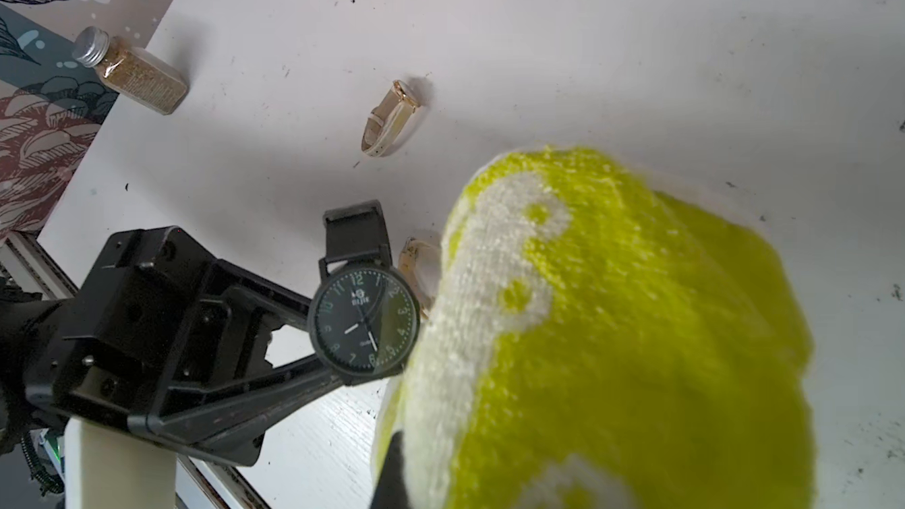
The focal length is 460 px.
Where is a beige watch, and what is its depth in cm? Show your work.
Location: (388, 118)
Endpoints: (364, 152), (410, 89)
Apparent size = √((410 - 364)² + (152 - 89)²) = 78 px
Physical size ≈ 7.2 cm
Depth = focal length × physical size / apparent size = 460 × 7.2 / 78 = 42.5 cm
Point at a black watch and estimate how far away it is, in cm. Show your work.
Location: (364, 324)
Endpoints: (310, 305), (407, 281)
Apparent size = √((407 - 310)² + (305 - 281)²) = 100 px
Physical size ≈ 3.5 cm
Depth = focal length × physical size / apparent size = 460 × 3.5 / 100 = 16.1 cm
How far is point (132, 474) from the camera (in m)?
0.174
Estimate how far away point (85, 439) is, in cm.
16.4
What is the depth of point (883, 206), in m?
0.291
